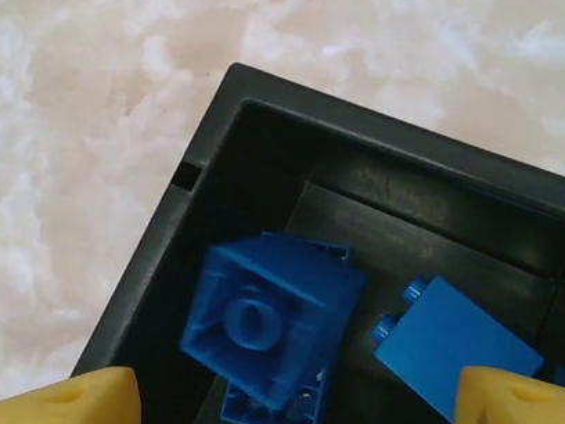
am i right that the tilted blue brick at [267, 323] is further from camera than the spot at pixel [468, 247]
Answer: No
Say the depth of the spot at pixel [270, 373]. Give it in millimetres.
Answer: The camera is 163 mm from the spot at pixel [270, 373].
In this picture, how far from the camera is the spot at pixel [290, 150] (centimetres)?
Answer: Somewhere near 18 cm.
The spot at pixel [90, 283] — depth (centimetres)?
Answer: Somewhere near 24 cm.
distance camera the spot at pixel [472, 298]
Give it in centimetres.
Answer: Close to 19 cm.
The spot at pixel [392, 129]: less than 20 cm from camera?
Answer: Yes
